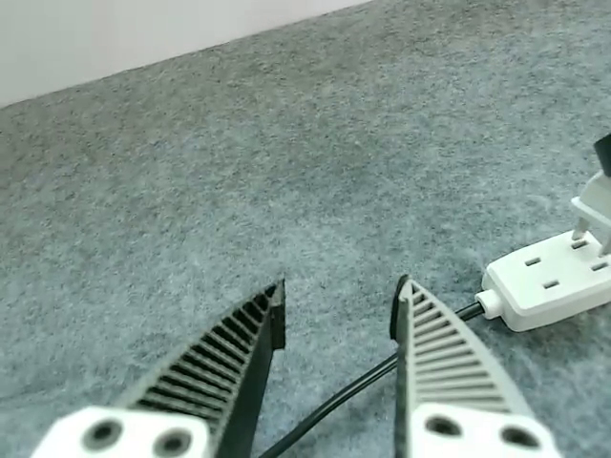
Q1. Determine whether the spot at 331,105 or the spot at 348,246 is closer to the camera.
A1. the spot at 348,246

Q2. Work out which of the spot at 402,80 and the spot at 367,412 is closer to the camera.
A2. the spot at 367,412

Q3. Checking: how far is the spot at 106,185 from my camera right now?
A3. about 0.303 meters

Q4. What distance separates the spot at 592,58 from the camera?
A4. about 0.285 meters

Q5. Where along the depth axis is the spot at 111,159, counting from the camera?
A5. about 0.321 meters

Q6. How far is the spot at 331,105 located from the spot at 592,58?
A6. about 0.175 meters

